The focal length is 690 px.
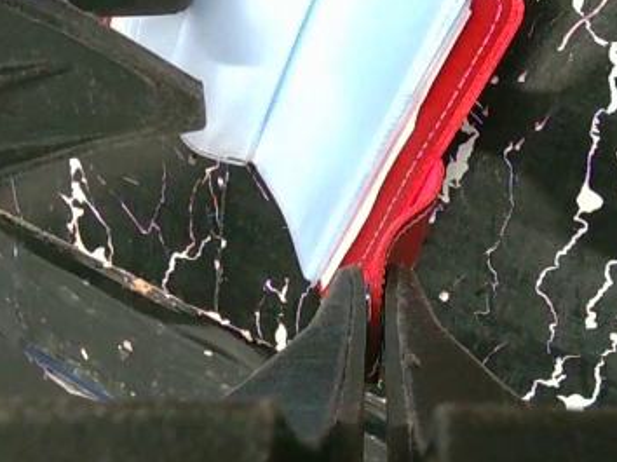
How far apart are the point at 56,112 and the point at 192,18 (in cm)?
7.5

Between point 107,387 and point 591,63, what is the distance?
0.287 metres

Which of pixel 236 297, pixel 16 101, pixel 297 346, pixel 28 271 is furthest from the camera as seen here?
pixel 28 271

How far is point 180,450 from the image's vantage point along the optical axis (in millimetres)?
34

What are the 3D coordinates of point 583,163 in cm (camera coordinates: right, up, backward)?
(7.6, 1.9, -18.2)

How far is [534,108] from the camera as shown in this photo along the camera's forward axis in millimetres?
185

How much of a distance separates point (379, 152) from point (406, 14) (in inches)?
1.33

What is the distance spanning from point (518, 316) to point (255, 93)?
4.25 inches

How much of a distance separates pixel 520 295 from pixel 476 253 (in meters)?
0.019

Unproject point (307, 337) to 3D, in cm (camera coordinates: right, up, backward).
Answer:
(0.0, -1.6, -10.3)

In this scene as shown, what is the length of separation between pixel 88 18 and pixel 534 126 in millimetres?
118

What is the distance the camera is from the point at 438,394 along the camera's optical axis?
0.080m

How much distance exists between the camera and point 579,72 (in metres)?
0.174

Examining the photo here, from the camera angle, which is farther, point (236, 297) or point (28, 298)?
point (28, 298)

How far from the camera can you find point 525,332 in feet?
0.695

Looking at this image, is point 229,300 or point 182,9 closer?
point 182,9

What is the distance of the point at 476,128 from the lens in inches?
7.74

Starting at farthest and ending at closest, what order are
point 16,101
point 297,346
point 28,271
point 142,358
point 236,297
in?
1. point 28,271
2. point 142,358
3. point 236,297
4. point 16,101
5. point 297,346

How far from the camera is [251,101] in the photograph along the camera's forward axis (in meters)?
0.215

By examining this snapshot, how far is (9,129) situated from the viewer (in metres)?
0.164

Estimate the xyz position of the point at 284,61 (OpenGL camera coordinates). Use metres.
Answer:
(-0.007, 0.050, -0.203)

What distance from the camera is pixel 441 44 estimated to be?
0.490 ft

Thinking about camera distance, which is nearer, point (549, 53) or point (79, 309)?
point (549, 53)
